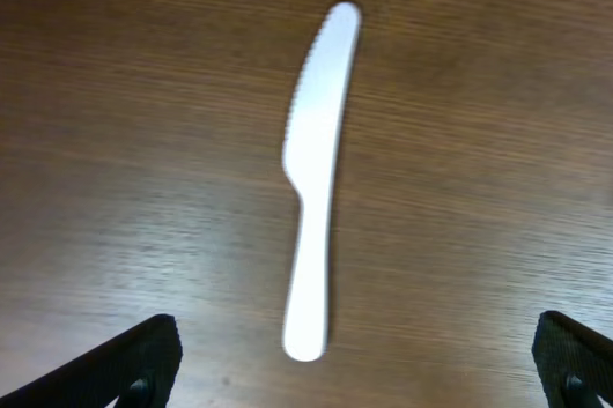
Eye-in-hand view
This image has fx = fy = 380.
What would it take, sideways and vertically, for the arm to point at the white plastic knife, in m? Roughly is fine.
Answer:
Left by 0.02 meters and up by 0.03 meters.
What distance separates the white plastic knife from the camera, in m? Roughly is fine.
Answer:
0.16 meters.
